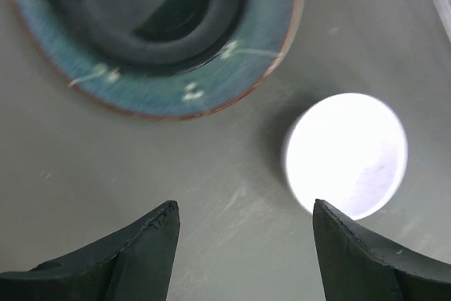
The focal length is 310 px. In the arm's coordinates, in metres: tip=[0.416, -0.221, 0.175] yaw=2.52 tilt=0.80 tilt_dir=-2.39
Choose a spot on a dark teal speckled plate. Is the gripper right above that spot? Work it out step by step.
Dark teal speckled plate: pixel (199, 92)
Going straight down, the gripper lands at: (215, 174)
Error right in the picture ≈ -0.015 m
Error up in the picture ≈ 0.071 m
Picture right, in the arm's axes = (cos(yaw), sin(yaw)) = (cos(2.52), sin(2.52)) = (-0.813, 0.582)
Picture up, in the arm's axes = (-sin(yaw), cos(yaw)) = (-0.582, -0.813)
Move = error right × picture right + error up × picture up = -0.015 × (-0.813, 0.582) + 0.071 × (-0.582, -0.813) = (-0.029, -0.066) m
Goal = tip + move = (0.416, -0.221) + (-0.029, -0.066) = (0.387, -0.287) m
Distance to move = √((-0.029)² + (-0.066)²) = 0.072 m
Lined up (within 0.02 m)? 0.072 ≥ 0.02, so no
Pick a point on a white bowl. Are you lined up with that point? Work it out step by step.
White bowl: pixel (346, 149)
Going straight down, the gripper lands at: (215, 174)
Error right in the picture ≈ 0.131 m
Error up in the picture ≈ 0.022 m
Picture right, in the arm's axes = (cos(yaw), sin(yaw)) = (cos(2.52), sin(2.52)) = (-0.813, 0.582)
Picture up, in the arm's axes = (-sin(yaw), cos(yaw)) = (-0.582, -0.813)
Move = error right × picture right + error up × picture up = 0.131 × (-0.813, 0.582) + 0.022 × (-0.582, -0.813) = (-0.119, 0.058) m
Goal = tip + move = (0.416, -0.221) + (-0.119, 0.058) = (0.297, -0.163) m
Distance to move = √((-0.119)² + 0.058²) = 0.132 m
Lined up (within 0.02 m)? 0.132 ≥ 0.02, so no
